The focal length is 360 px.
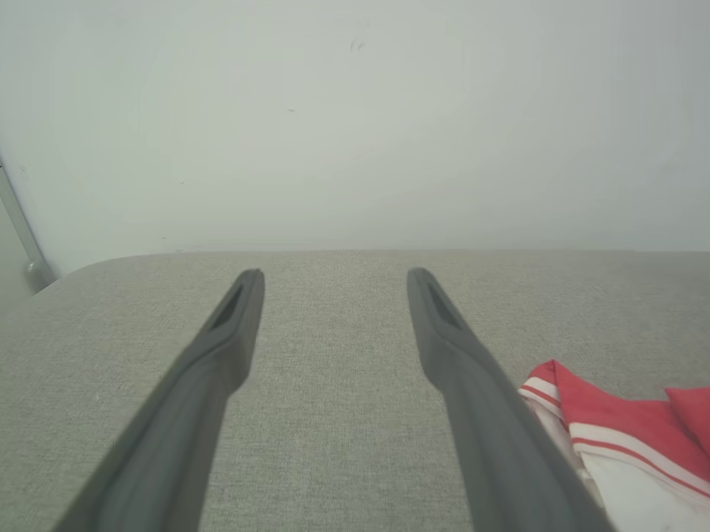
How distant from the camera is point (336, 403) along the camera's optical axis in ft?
0.847

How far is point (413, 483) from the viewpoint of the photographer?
0.211 m

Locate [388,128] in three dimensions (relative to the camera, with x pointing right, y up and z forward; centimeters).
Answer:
(5.7, 23.0, 59.5)

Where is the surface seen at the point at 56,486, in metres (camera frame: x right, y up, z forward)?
(-0.178, -0.133, 0.208)

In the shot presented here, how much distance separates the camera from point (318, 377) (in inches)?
10.95

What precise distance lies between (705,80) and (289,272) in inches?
27.96

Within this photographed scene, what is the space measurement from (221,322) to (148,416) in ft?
0.089

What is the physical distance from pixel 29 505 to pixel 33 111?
683 mm

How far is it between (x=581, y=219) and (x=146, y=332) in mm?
708

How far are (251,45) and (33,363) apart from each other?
1.655 ft

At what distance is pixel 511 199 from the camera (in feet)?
2.118

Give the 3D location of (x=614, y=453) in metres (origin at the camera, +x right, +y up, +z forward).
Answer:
(0.142, -0.103, 0.196)

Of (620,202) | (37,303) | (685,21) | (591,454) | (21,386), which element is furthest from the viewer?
(620,202)

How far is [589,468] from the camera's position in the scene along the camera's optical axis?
192 mm

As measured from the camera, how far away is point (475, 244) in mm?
690

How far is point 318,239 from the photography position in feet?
2.289

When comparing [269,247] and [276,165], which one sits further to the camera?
[269,247]

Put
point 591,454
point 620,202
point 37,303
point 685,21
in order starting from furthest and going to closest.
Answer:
point 620,202 → point 685,21 → point 37,303 → point 591,454

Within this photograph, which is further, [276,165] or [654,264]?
[276,165]

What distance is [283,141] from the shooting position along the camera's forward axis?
2.006 ft

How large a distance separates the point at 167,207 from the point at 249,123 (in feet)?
0.776

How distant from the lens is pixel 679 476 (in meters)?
0.193

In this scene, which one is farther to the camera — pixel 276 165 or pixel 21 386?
pixel 276 165
